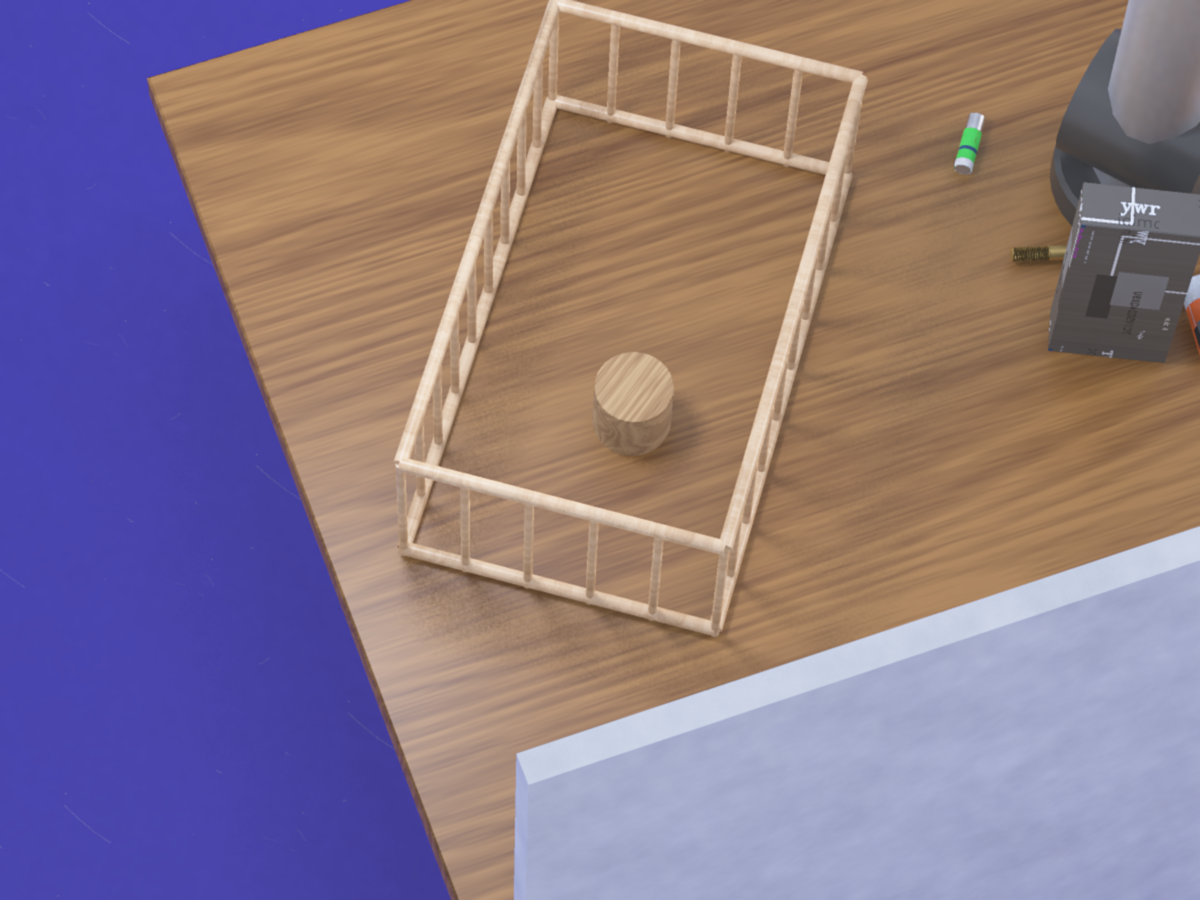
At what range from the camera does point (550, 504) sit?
280.2 centimetres

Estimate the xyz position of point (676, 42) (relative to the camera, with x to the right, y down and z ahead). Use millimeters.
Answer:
(58, -309, 2995)

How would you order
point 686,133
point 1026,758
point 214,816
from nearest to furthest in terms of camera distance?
point 1026,758 < point 686,133 < point 214,816

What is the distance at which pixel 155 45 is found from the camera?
396.9cm

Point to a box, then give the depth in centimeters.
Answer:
(1125,272), 292.1 centimeters

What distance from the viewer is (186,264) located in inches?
151.77

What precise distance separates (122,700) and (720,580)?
3.198 ft

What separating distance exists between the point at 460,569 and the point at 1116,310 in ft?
1.740

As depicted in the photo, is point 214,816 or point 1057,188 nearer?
point 1057,188

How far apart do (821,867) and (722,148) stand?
30.23 inches

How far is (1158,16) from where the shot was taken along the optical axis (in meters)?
2.828

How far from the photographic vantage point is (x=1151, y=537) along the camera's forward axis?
2.968m

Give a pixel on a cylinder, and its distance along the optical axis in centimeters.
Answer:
(633, 403), 294.6 centimeters

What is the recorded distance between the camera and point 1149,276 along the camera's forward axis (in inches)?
115.06

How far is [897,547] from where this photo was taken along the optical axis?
116.49 inches

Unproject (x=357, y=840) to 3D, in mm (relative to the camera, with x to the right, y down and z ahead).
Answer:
(-220, 355, 3586)

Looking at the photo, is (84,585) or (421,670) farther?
(84,585)

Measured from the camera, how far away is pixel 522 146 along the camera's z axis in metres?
3.011

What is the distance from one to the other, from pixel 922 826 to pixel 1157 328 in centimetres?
60.6
